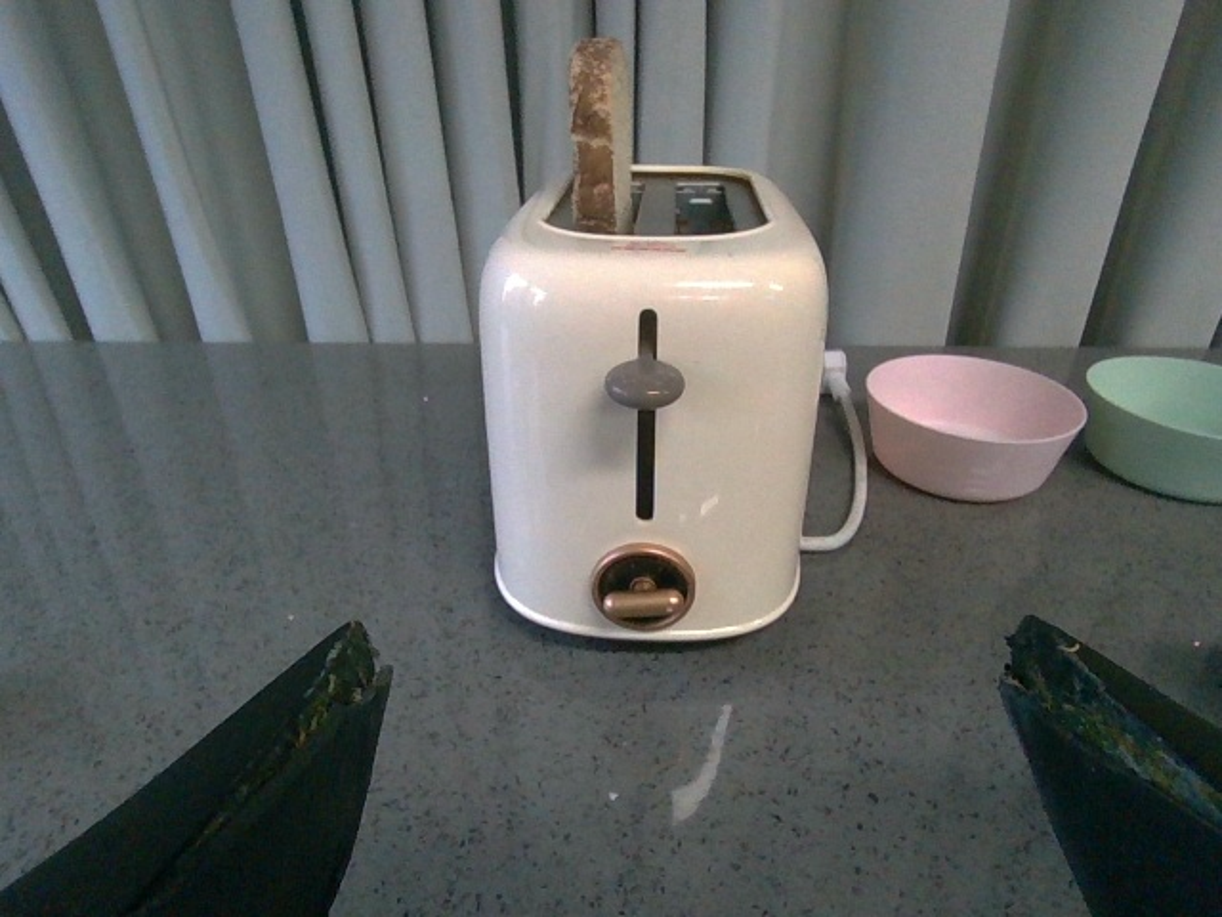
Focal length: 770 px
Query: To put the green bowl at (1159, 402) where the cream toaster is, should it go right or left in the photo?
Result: left
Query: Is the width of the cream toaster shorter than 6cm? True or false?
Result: false
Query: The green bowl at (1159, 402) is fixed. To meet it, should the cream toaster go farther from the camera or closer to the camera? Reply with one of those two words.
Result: farther
